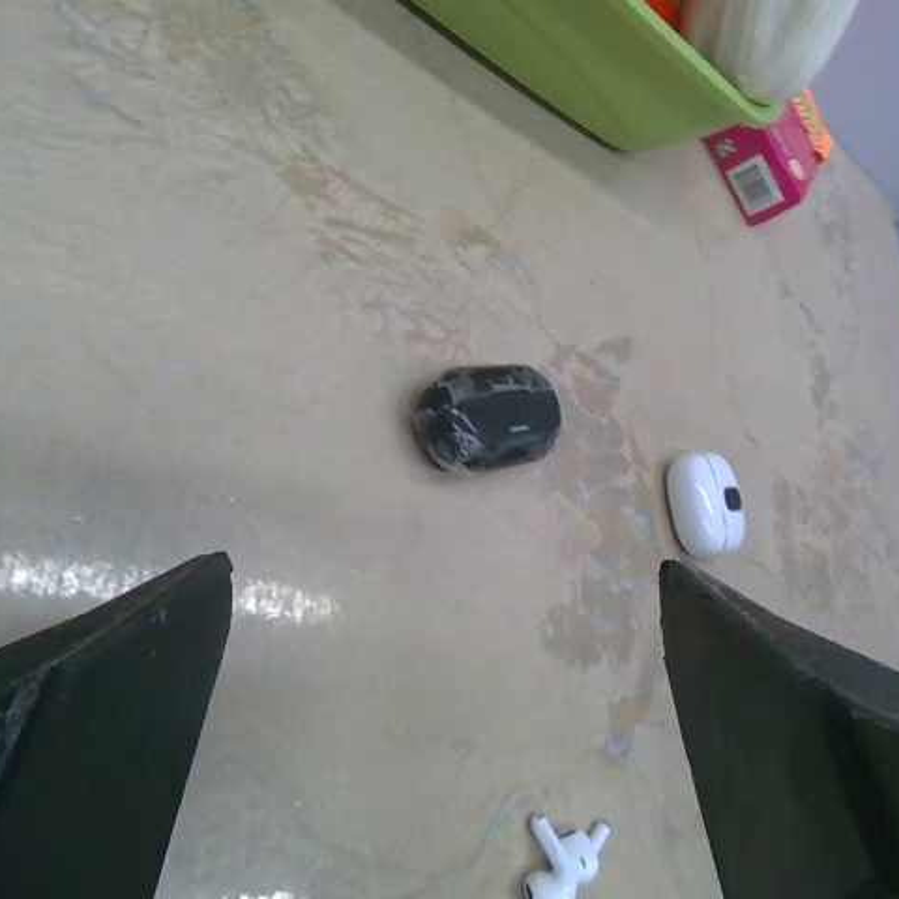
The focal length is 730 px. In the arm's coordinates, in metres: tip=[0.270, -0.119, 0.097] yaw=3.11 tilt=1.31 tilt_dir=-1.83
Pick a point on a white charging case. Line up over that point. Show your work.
White charging case: pixel (705, 497)
Where the gripper would land: (252, 624)
Error right in the picture ≈ 0.212 m
Error up in the picture ≈ 0.080 m
Picture right, in the arm's axes = (cos(yaw), sin(yaw)) = (cos(3.11), sin(3.11)) = (-1.000, 0.032)
Picture up, in the arm's axes = (-sin(yaw), cos(yaw)) = (-0.032, -1.000)
Move = error right · picture right + error up · picture up = 0.212 · (-1.000, 0.032) + 0.080 · (-0.032, -1.000) = (-0.215, -0.073) m
Target = tip + move = (0.270, -0.119) + (-0.215, -0.073) = (0.055, -0.192) m
Distance to move = √((-0.215)² + (-0.073)²) = 0.227 m
Lined up before moving (within 0.02 m)? 0.227 ≥ 0.02, so no
